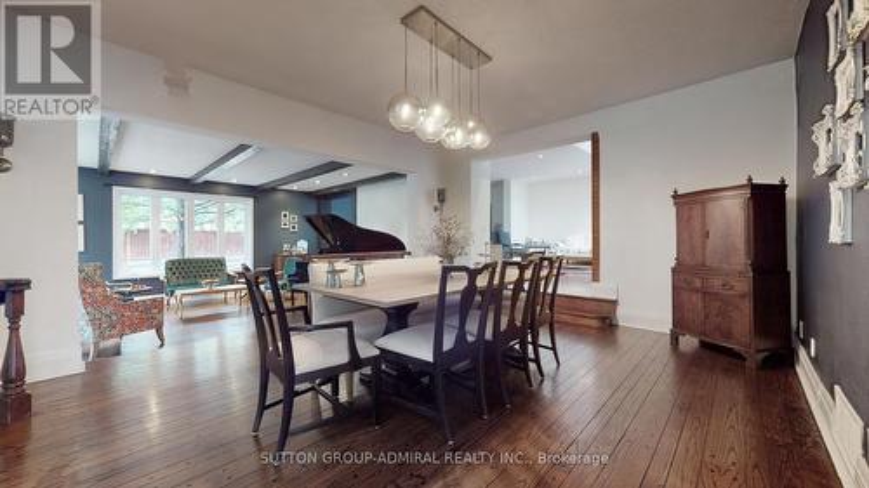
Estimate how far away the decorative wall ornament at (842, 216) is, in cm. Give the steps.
Endpoints: (836, 180), (836, 244)
Physical span ≈ 31.2 cm
Span in pixels = 244 - 180 = 64 px
Focal length ≈ 350 px
Distance from the camera = focal length · physical span / span in pixels = 350 · 31.2 / 64 = 170.6 cm
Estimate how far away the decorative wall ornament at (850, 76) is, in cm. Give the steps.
Endpoints: (848, 46), (848, 110)
Physical span ≈ 28.5 cm
Span in pixels = 110 - 46 = 64 px
Distance from the camera = focal length · physical span / span in pixels = 350 · 28.5 / 64 = 155.9 cm
